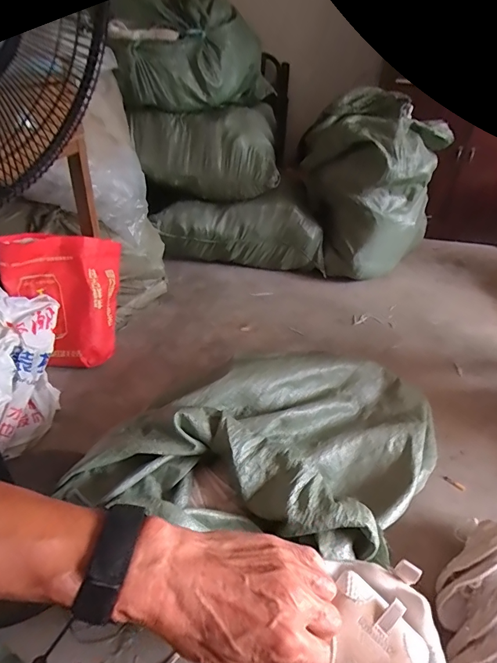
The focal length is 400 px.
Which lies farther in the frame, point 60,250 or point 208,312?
point 208,312

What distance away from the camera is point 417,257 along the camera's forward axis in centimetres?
205.9

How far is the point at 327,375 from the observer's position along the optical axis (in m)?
1.004

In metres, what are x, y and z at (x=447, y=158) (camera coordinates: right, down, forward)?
(1.023, -0.892, 2.039)

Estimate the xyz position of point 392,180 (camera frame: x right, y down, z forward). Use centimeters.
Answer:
(55.2, -57.8, 151.6)

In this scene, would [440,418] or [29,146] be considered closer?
[29,146]

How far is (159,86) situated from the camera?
1430 mm

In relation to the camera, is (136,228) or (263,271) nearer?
(136,228)

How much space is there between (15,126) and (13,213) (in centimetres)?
93.5

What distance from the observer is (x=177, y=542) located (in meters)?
0.262

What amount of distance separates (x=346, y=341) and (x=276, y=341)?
0.263 meters

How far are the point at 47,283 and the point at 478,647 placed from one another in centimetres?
127.0

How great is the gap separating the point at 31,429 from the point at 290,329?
0.907 metres

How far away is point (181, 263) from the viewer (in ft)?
6.115

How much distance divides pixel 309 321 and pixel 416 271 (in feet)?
2.453

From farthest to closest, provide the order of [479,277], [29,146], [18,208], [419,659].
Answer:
[479,277], [18,208], [29,146], [419,659]

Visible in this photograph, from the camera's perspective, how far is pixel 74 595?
0.226m

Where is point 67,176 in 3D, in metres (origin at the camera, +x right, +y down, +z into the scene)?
(-0.533, -0.458, 1.169)

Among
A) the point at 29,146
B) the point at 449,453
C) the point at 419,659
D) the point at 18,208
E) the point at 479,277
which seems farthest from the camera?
the point at 479,277

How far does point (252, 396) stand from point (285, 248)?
1.016m

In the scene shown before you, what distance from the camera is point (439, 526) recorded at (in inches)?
34.63

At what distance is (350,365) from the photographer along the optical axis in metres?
1.049

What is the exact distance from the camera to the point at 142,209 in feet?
4.452
